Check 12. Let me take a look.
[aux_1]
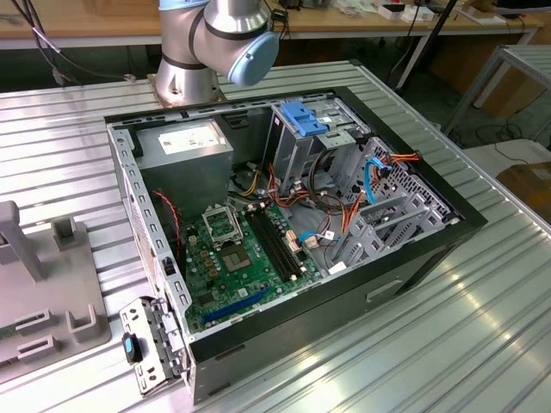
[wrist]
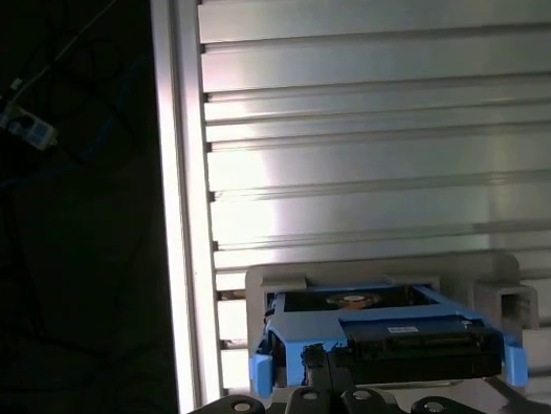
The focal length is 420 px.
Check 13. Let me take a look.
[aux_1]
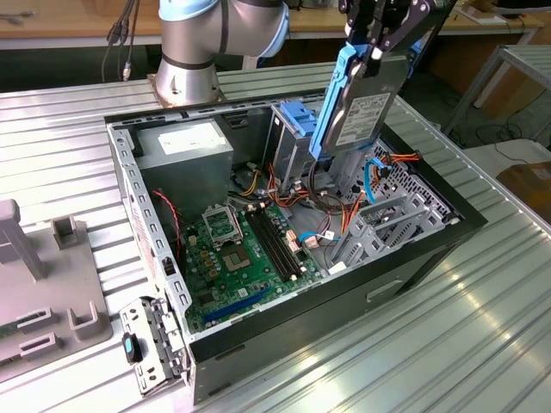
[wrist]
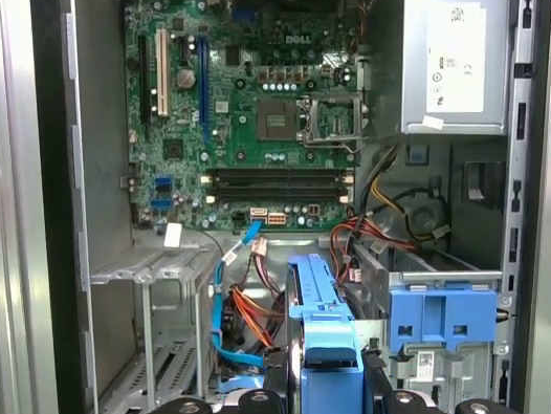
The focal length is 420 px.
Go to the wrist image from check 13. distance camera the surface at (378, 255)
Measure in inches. ~17.5 inches
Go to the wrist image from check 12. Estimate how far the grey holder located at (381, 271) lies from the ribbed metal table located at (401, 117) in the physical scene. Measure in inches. ~4.9 inches
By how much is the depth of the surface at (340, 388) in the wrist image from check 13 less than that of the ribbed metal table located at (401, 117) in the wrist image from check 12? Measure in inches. 7.7 inches
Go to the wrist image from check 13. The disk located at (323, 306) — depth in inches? ~6.4 inches
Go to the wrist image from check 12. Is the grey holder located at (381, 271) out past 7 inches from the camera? yes
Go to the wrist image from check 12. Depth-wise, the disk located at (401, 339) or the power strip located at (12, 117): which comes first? the disk
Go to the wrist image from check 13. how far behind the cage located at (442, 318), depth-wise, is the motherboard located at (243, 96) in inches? ~5.3 inches
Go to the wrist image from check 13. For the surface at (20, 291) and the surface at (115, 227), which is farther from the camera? the surface at (20, 291)
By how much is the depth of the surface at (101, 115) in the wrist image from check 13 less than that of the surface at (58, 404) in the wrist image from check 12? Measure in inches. 30.2 inches
